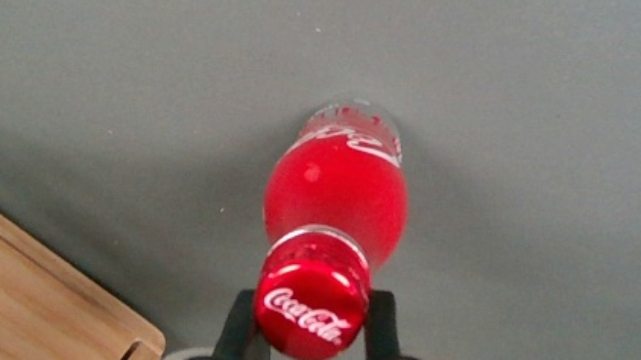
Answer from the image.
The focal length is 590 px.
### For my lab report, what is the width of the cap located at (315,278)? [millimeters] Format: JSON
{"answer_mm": 26}

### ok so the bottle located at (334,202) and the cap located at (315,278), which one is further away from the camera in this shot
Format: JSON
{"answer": "bottle"}

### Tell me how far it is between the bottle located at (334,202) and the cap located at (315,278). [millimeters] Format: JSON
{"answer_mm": 48}

